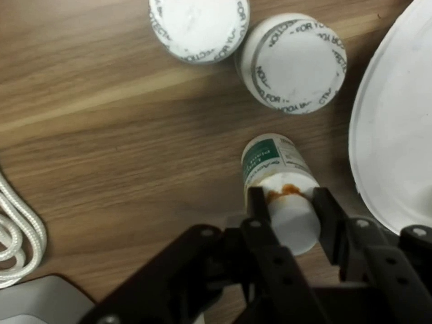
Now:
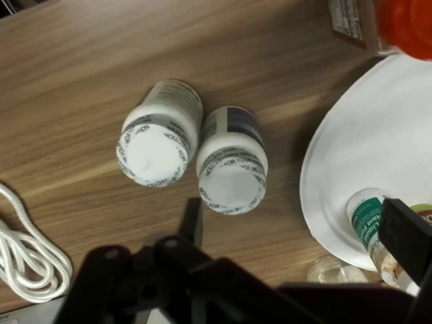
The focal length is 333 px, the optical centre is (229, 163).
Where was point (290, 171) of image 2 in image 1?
[332, 114]
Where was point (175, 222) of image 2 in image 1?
[186, 176]
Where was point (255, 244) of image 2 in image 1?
hidden
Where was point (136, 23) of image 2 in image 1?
out of view
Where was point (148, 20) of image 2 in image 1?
out of view
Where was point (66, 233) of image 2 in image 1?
[44, 188]
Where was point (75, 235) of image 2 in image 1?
[56, 191]
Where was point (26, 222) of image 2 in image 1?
out of view
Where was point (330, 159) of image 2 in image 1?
[385, 94]
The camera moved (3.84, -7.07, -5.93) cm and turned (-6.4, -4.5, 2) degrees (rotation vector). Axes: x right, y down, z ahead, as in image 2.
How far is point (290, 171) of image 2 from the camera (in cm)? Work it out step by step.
Same point in image 1: (332, 114)
Lens distortion: small
With the camera's turn undone = (332, 114) rotated by (6.4, 4.5, -2) degrees = (362, 69)
Disparity in y = 69 - 171 = -102 px
Pixels from centre = 69 - 163 = -94 px
Depth = (focal length · move down - pixels from centre · move ahead) / disparity = (333 · (-7.07) - (-94) · (-5.93)) / (-102) = (-2354.31 - 557.42) / (-102) = -2911.73 / (-102) = 28.5 cm
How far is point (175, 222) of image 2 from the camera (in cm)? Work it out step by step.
Same point in image 1: (186, 176)
Lens distortion: small
With the camera's turn undone = (186, 176) rotated by (6.4, 4.5, -2) degrees = (212, 140)
Disparity in y = 140 - 222 = -82 px
Pixels from centre = 140 - 163 = -23 px
Depth = (focal length · move down - pixels from centre · move ahead) / disparity = (333 · (-7.07) - (-23) · (-5.93)) / (-82) = (-2354.31 - 136.39) / (-82) = -2490.7 / (-82) = 30.4 cm
